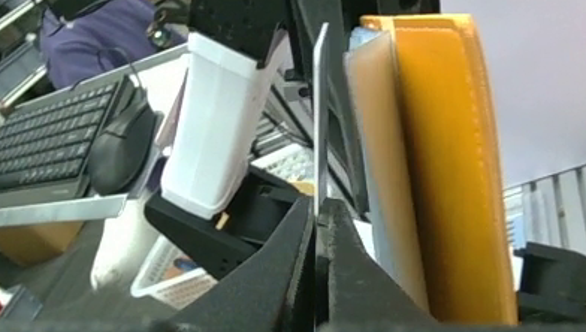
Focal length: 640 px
What's the distance from my viewpoint to pixel (443, 45)?
Answer: 16.6 cm.
Q: distance between pixel (389, 299) and pixel (87, 94)?
Answer: 69.4 cm.
Please report the distance between the lens and pixel (583, 211).
Answer: 72.4 cm.
Say which is nearer to the lens: pixel (87, 94) or pixel (68, 293).
Answer: Pixel (87, 94).
What depth does the camera see pixel (389, 299) at?
Answer: 8.8 cm.
does pixel (534, 51) sit further than 30 cm away from the lens
(Y/N)
Answer: Y.
